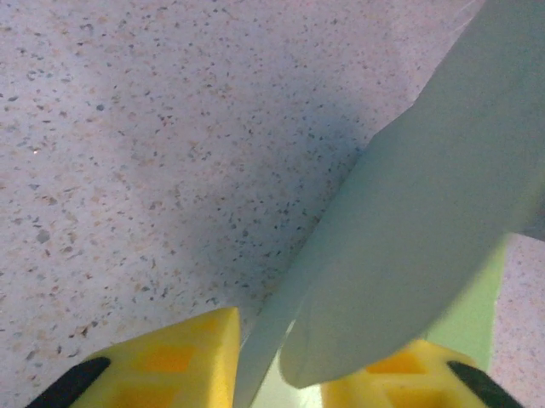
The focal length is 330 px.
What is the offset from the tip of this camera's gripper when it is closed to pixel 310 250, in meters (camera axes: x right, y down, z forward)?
(0.018, -0.010, 0.079)

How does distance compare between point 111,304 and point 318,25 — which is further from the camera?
point 318,25

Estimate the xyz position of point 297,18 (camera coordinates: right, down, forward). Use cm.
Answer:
(1.9, -13.8, 24.5)

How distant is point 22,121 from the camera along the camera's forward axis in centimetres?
13.3

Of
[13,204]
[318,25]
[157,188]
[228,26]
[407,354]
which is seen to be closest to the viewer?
[407,354]

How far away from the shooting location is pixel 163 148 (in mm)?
161

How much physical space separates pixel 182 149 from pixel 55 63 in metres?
0.07

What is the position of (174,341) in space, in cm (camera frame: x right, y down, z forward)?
(-2.1, 3.0, 7.1)

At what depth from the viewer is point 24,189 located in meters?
0.13

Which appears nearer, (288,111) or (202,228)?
(202,228)

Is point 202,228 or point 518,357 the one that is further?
point 518,357

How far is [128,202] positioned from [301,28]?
18.3 centimetres

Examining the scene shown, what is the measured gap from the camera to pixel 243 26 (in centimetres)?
21.4

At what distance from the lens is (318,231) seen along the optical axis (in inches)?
7.25

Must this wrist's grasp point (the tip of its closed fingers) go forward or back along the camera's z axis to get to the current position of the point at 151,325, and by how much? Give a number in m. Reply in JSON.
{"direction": "forward", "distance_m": 0.042}

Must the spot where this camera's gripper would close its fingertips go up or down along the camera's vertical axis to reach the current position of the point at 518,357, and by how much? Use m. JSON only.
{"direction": "down", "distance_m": 0.086}

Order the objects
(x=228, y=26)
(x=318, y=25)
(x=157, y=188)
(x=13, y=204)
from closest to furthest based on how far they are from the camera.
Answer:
(x=13, y=204) < (x=157, y=188) < (x=228, y=26) < (x=318, y=25)

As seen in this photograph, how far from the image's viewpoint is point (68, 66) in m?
0.15

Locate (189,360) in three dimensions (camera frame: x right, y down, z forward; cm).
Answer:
(-1.7, 3.1, 6.6)

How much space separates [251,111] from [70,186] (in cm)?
10.4

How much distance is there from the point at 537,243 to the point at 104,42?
0.41 metres

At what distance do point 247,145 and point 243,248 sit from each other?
59mm

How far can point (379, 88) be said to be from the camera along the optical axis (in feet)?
0.89

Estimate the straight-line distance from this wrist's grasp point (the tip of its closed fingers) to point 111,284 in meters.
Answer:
0.08

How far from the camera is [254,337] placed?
151 mm

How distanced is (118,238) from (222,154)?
0.07 m

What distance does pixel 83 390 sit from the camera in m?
0.06
